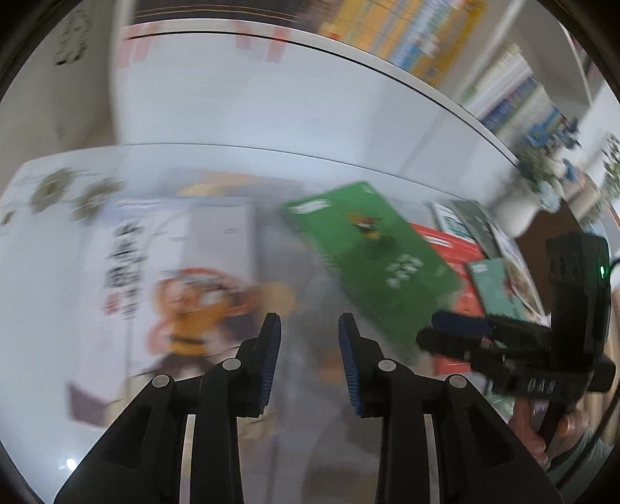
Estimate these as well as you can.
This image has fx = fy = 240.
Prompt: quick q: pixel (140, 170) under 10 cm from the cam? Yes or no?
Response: No.

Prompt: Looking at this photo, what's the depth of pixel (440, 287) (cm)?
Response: 27.3 cm from the camera.

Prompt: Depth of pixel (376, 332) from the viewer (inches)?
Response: Estimated at 8.6 in.

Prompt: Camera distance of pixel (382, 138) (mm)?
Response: Close to 338 mm.

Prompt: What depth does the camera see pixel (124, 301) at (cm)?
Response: Its depth is about 15.6 cm.

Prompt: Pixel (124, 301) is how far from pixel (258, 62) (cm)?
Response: Around 28.8 cm.

